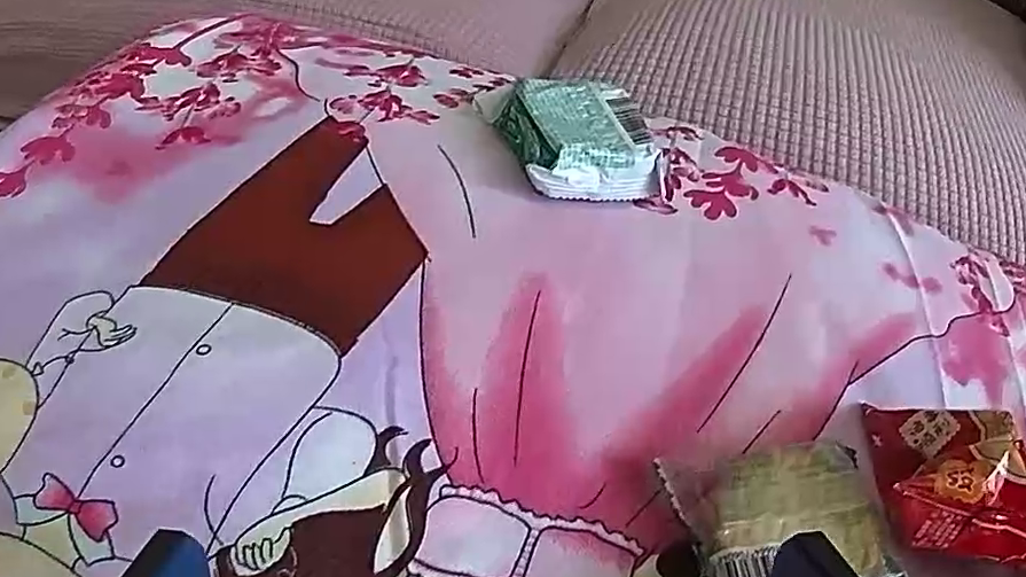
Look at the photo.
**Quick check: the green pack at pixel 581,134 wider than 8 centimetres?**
No

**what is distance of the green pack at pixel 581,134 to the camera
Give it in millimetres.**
265

